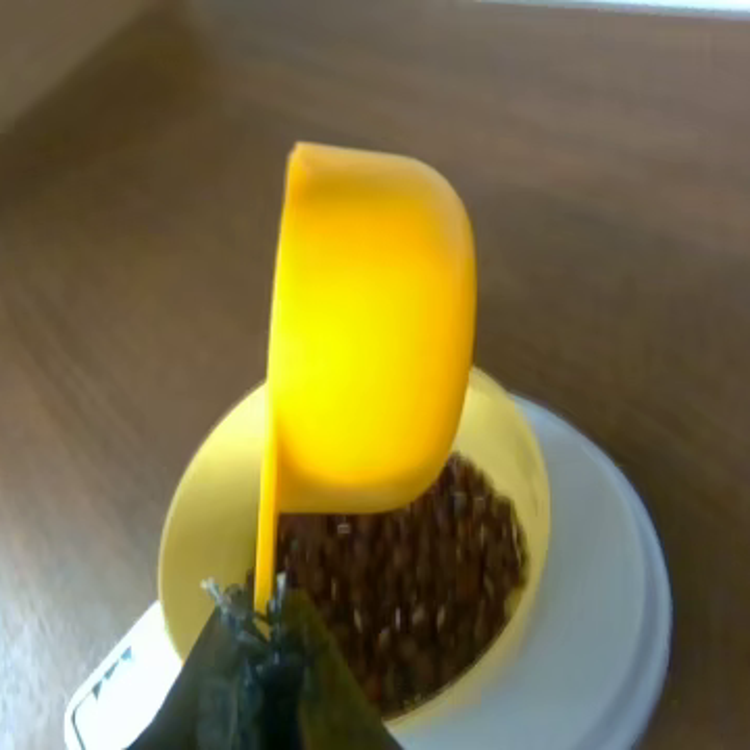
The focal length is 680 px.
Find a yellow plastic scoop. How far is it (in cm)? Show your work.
Location: (371, 340)
Endpoints: (266, 375), (466, 390)
Apparent size = sqrt((466 - 266)^2 + (390 - 375)^2) = 201 px
Actual size: about 3.5 cm
Distance = focal length * actual size / apparent size = 680 * 3.5 / 201 = 11.8 cm
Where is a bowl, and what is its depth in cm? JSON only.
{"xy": [209, 530], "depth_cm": 22.9}
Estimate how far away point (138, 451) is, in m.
0.377
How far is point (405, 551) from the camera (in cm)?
21.4
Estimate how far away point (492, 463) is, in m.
0.208
